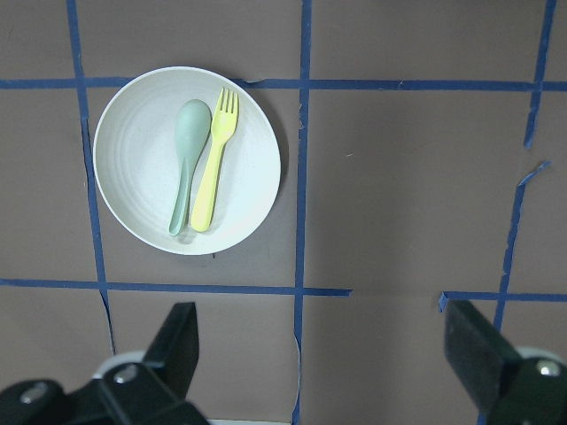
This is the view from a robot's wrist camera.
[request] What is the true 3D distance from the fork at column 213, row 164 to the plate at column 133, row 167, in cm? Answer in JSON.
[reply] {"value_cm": 9.3}
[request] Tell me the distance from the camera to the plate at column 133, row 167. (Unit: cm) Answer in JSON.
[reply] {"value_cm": 46.4}
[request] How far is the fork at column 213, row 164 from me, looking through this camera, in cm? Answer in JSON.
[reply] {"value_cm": 45.1}
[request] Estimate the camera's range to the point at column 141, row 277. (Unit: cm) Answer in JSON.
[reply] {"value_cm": 50.4}
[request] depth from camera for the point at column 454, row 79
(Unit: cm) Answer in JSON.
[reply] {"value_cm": 42.6}
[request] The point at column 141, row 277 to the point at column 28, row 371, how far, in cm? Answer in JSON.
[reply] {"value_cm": 21.6}
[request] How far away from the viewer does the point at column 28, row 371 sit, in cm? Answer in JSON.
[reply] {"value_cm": 54.7}
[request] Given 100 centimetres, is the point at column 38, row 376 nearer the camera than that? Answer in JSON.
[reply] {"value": true}
